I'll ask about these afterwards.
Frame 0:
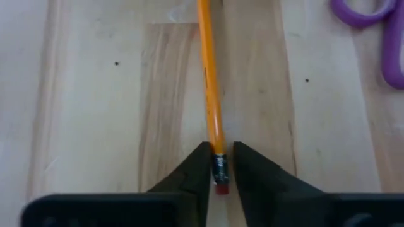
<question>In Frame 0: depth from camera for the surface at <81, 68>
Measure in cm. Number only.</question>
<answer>9.3</answer>
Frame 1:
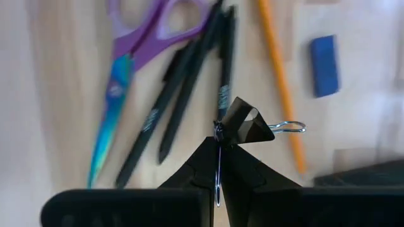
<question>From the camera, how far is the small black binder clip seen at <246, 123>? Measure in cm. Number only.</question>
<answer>9.6</answer>
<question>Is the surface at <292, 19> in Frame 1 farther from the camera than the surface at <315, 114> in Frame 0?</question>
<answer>yes</answer>
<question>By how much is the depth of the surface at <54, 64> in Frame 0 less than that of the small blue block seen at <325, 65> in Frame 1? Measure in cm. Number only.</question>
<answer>8.2</answer>
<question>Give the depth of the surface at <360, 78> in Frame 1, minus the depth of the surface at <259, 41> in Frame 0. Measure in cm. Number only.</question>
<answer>8.8</answer>
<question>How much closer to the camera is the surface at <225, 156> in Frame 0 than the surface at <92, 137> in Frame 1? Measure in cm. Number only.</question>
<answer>8.7</answer>
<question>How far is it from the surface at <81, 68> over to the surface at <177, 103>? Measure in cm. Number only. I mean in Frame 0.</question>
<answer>4.7</answer>
